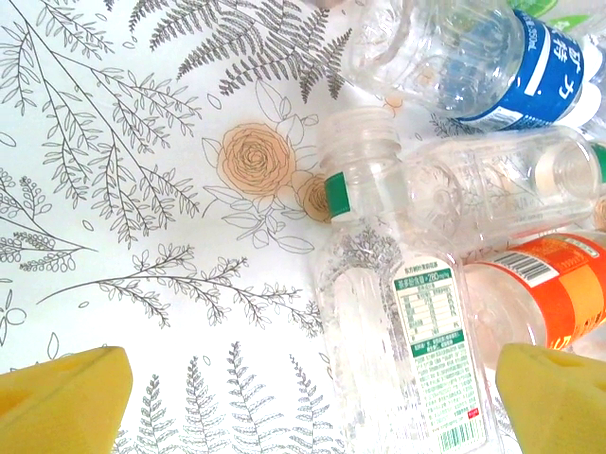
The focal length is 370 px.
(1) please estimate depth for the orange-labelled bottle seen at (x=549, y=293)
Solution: 171 millimetres
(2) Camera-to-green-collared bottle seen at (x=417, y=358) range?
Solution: 141 millimetres
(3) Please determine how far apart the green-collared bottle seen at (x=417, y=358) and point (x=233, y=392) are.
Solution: 87 millimetres
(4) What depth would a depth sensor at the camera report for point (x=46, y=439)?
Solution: 65 millimetres
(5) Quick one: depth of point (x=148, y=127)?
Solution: 174 millimetres
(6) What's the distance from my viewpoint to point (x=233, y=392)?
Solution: 172 millimetres
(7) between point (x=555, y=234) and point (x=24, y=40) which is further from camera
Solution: point (x=555, y=234)
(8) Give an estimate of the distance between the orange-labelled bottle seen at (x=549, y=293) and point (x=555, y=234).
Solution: 62 millimetres
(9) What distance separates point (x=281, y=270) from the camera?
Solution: 188 millimetres
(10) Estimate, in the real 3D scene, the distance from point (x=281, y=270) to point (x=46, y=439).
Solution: 129 millimetres
